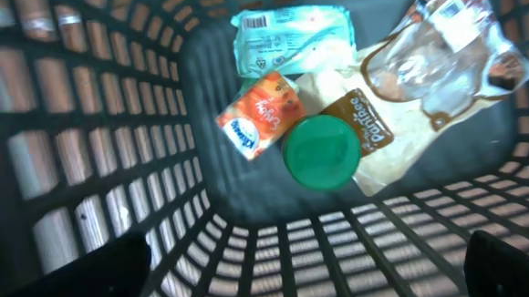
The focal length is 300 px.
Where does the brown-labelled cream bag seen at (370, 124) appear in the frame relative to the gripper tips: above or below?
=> The brown-labelled cream bag seen at (370, 124) appears above the gripper tips in the frame.
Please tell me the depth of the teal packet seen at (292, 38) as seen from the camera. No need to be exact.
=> About 12 inches.
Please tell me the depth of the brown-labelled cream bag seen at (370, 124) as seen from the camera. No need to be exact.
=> About 13 inches.
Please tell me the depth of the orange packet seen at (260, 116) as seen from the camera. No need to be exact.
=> About 11 inches.
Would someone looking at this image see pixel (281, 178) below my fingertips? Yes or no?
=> No.
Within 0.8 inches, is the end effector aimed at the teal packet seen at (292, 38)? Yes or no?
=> no
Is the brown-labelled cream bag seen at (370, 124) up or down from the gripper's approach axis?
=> Move the gripper down.
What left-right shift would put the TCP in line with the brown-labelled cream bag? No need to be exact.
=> Close to 3 inches right.
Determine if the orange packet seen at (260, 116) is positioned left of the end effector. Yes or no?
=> yes
